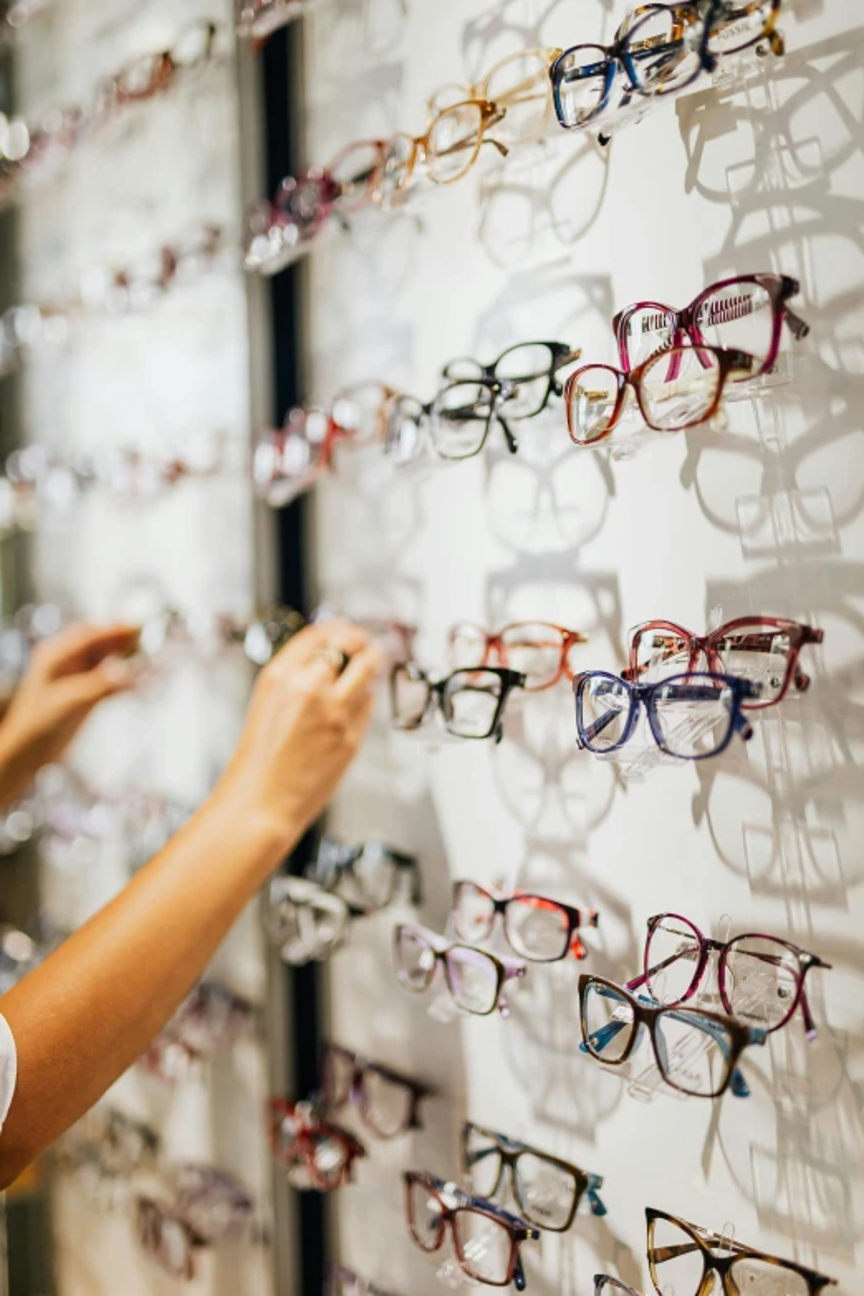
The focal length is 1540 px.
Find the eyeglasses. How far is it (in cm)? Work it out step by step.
Location: (739, 972)
Edge pixels: (644, 952), (806, 993)
Size in pixels = sqrt((806 - 644)^2 + (993 - 952)^2) = 167 px
Actual size: about 11.8 cm
Distance from the camera = focal length * actual size / size in pixels = 1540 * 11.8 / 167 = 108.8 cm
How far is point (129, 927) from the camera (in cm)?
109.4
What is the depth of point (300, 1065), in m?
1.583
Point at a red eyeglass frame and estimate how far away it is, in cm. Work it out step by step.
Location: (715, 659)
Edge pixels: (631, 643), (820, 643)
Size in pixels = 820 - 631 = 189 px
Actual size: about 12.8 cm
Distance from the camera = focal length * actual size / size in pixels = 1540 * 12.8 / 189 = 104.3 cm
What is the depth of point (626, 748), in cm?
110.1
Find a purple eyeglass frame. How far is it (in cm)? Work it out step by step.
Location: (724, 965)
Edge pixels: (644, 949), (805, 988)
Size in pixels = sqrt((805 - 644)^2 + (988 - 949)^2) = 166 px
Actual size: about 11.4 cm
Distance from the camera = focal length * actual size / size in pixels = 1540 * 11.4 / 166 = 105.8 cm
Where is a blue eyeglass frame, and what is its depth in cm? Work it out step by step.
Location: (649, 702)
Edge pixels: (576, 712), (758, 696)
Size in pixels = sqrt((758 - 576)^2 + (712 - 696)^2) = 183 px
Actual size: about 12.4 cm
Distance from the camera = focal length * actual size / size in pixels = 1540 * 12.4 / 183 = 104.3 cm
